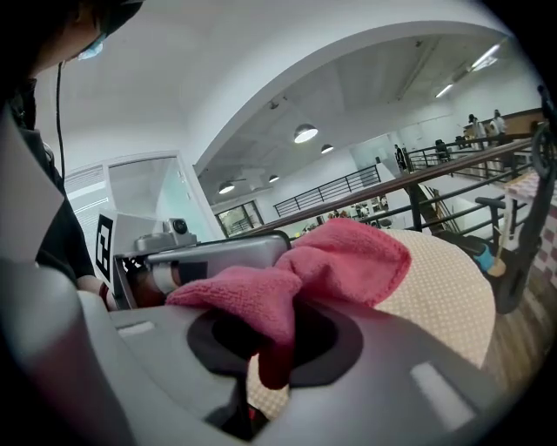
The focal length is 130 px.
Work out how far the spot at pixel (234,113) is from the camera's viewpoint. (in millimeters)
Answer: Around 1166 mm.
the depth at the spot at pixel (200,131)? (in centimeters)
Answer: Around 152 cm.
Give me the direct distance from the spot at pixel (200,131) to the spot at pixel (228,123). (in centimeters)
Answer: Around 64 cm.
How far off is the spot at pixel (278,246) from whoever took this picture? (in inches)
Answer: Around 4 in.
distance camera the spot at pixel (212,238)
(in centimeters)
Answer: Around 180 cm.
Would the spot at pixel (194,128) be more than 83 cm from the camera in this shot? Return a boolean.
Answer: True
